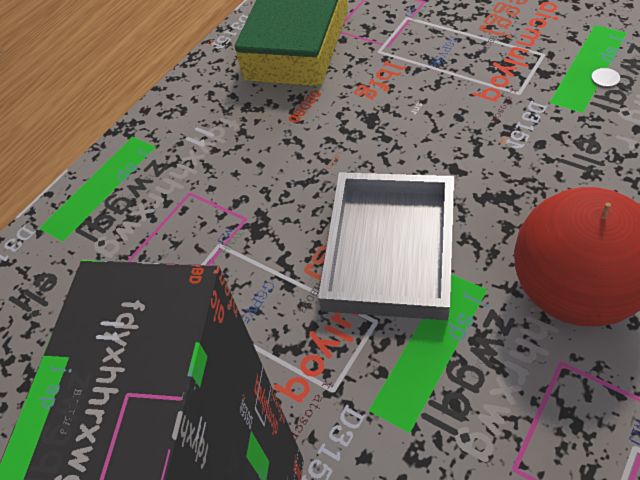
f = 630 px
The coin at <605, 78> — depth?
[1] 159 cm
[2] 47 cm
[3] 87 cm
[2] 47 cm
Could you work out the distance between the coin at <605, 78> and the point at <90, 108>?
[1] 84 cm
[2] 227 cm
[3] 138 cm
[3] 138 cm
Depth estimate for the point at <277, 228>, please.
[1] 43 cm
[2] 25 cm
[1] 43 cm
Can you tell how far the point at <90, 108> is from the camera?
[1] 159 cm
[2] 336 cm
[1] 159 cm
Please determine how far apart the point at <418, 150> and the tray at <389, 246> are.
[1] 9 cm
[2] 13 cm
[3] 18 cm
[1] 9 cm
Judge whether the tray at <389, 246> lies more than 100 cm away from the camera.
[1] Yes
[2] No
[2] No
